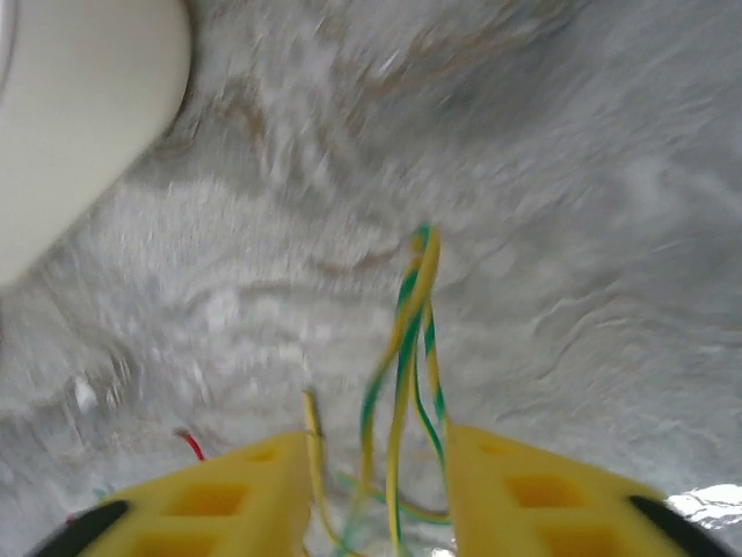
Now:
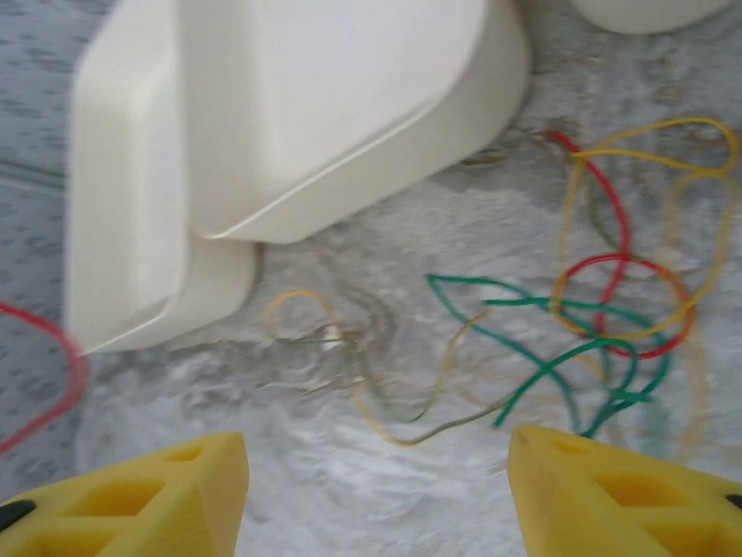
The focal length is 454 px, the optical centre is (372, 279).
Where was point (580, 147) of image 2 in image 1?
[263, 109]
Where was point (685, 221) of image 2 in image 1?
[379, 185]
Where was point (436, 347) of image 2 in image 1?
[179, 384]
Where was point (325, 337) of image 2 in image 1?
[75, 389]
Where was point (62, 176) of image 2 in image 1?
out of view
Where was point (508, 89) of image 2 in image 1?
[143, 49]
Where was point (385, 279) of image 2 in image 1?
[115, 310]
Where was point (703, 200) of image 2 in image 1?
[390, 156]
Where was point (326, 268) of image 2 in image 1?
[58, 307]
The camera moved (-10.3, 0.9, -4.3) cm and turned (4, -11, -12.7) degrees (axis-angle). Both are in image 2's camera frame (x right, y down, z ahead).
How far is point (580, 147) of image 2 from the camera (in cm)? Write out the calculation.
In image 1: (263, 109)
Lens distortion: small
Corrected for the turn = (263, 109) rotated by (-4, 11, 12.7) degrees = (388, 138)
Parallax in x = 388 - 580 = -192 px
Pixels from centre = 388 - 372 = 16 px
Depth = (focal length * move right - pixels from centre * move ahead) / parallax = (454 * (-10.3) - 16 * (-4.3)) / (-192) = (-4676.2 - (-68.8)) / (-192) = -4607.4 / (-192) = 24.0 cm
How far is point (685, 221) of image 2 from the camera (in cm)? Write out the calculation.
In image 1: (379, 185)
Lens distortion: small
Corrected for the turn = (379, 185) rotated by (-4, 11, 12.7) degrees = (484, 229)
Parallax in x = 484 - 685 = -201 px
Pixels from centre = 484 - 372 = 112 px
Depth = (focal length * move right - pixels from centre * move ahead) / parallax = (454 * (-10.3) - 112 * (-4.3)) / (-201) = (-4676.2 - (-481.6)) / (-201) = -4194.6 / (-201) = 20.9 cm
